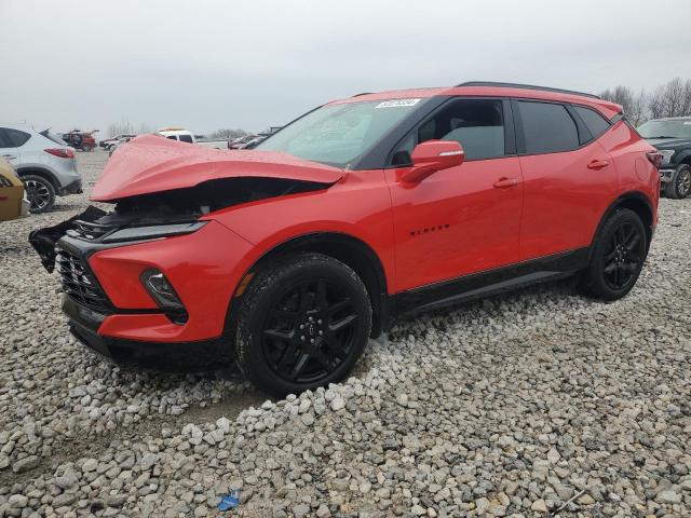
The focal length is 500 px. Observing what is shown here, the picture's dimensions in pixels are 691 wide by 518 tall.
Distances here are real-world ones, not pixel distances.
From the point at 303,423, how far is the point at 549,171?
2.37 metres

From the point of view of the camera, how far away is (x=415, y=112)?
3012mm

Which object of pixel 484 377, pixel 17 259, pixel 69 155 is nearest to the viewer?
pixel 484 377

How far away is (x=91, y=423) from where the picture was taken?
2498 millimetres

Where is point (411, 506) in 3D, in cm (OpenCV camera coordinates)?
(26, 97, 196)

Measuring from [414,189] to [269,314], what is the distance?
3.53ft

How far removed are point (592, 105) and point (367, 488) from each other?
352 cm

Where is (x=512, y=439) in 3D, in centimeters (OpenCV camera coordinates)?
(78, 85, 234)

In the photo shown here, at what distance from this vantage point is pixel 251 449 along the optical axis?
90.2 inches

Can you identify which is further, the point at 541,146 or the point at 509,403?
the point at 541,146

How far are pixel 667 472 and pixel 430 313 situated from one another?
188cm

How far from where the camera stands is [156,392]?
2723mm

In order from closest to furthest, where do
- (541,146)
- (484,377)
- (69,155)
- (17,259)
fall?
1. (484,377)
2. (541,146)
3. (17,259)
4. (69,155)

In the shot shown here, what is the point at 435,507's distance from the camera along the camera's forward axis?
1.95m

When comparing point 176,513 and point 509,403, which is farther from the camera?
point 509,403

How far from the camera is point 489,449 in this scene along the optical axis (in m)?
2.27

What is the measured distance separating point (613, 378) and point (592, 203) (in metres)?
1.41

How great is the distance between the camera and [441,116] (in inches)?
122

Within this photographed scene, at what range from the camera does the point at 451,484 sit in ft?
6.75

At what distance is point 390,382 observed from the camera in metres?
2.86

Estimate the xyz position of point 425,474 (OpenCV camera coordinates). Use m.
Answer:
(0.34, 0.91, 2.12)

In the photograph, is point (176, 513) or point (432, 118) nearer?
point (176, 513)

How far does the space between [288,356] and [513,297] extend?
7.80ft
